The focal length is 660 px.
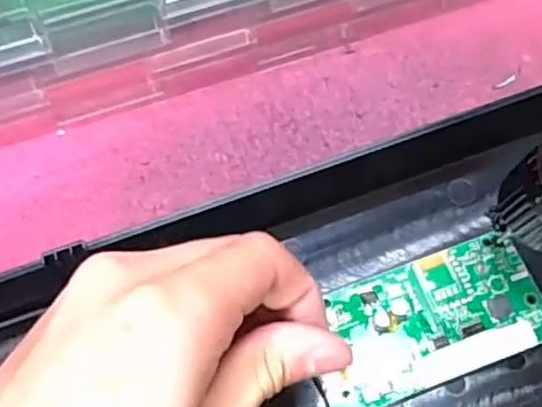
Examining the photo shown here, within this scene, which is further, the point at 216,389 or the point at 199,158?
the point at 199,158

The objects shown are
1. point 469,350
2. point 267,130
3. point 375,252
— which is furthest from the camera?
point 267,130

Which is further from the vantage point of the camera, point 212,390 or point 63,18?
point 63,18

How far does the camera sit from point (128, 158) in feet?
1.009

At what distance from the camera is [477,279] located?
0.267m

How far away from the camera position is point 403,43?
33.0 centimetres

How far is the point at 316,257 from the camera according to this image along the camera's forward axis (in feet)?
0.911

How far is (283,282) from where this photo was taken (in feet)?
0.630

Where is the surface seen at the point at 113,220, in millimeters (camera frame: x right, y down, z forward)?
(-70, 8, 297)

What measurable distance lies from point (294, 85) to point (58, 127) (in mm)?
114

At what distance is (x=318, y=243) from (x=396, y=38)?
0.120 metres

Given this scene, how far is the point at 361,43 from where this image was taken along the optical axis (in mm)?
332

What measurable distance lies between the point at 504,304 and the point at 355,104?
0.117 meters

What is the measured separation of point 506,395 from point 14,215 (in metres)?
0.222

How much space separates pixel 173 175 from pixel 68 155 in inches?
1.99

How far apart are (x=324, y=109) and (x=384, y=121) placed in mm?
29

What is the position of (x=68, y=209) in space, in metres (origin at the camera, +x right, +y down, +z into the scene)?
(-0.091, 0.003, 0.300)

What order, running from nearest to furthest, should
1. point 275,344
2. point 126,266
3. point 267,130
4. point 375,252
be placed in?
point 126,266 < point 275,344 < point 375,252 < point 267,130

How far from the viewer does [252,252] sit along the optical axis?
7.27 inches

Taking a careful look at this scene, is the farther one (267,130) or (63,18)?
(267,130)

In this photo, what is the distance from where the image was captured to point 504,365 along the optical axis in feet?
0.846

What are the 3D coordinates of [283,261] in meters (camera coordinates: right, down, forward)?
(0.004, 0.017, 0.193)

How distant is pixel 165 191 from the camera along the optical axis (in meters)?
0.301
